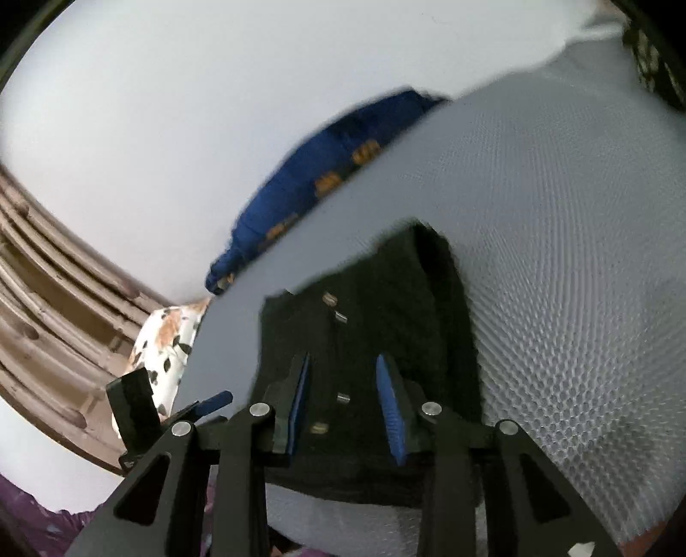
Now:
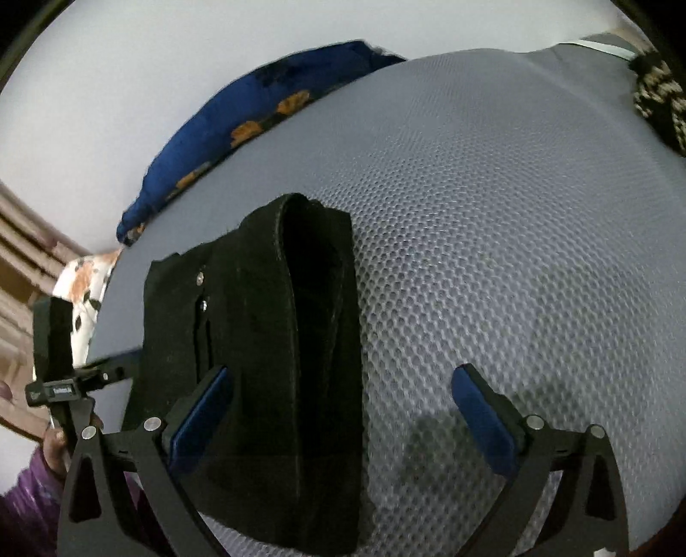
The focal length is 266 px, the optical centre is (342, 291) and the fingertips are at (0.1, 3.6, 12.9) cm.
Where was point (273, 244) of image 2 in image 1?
[408, 262]
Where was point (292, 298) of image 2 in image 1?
[433, 305]
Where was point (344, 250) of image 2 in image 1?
[450, 267]
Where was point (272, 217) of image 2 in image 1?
[400, 242]
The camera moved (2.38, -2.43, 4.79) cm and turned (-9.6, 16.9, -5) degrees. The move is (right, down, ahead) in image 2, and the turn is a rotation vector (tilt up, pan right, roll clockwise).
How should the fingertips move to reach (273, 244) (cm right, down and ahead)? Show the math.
Match in image 1: (408, 262)
Lens distortion: small
With the camera's turn undone = (408, 262) rotated by (9.6, -16.9, 5) degrees = (333, 219)
Disparity in x = 333 - 273 = 60 px
Pixels from centre = 333 - 342 = -9 px
Depth = (focal length × move right - pixels from centre × move ahead) / disparity = (266 × 2.38 - (-9) × 4.79) / 60 = (633.08 - (-43.11)) / 60 = 676.19 / 60 = 11.3 cm
Right of the camera = (x - centre x) × depth / focal length = (273 - 342) × 11.3 / 266 = -2.9 cm
Down from the camera = (y - centre y) × depth / focal length = (244 - 291) × 11.3 / 266 = -2.0 cm
From the fingertips = (right, down, depth) - fingertips = (-2.9, -2.0, 11.3) - (0.1, 3.6, 12.9) = (-3.0, -5.6, -1.6) cm
Between the fingers? no
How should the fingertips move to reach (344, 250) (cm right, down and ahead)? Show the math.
Match in image 1: (450, 267)
Lens distortion: too large to triangulate
Depth ≈ 15.1 cm
Right of the camera = (x - centre x) × depth / focal length = (344 - 342) × 15.1 / 266 = 0.1 cm
Down from the camera = (y - centre y) × depth / focal length = (250 - 291) × 15.1 / 266 = -2.3 cm
From the fingertips = (right, down, depth) - fingertips = (0.1, -2.3, 15.1) - (0.1, 3.6, 12.9) = (0.0, -5.9, 2.2) cm
Between the fingers? no
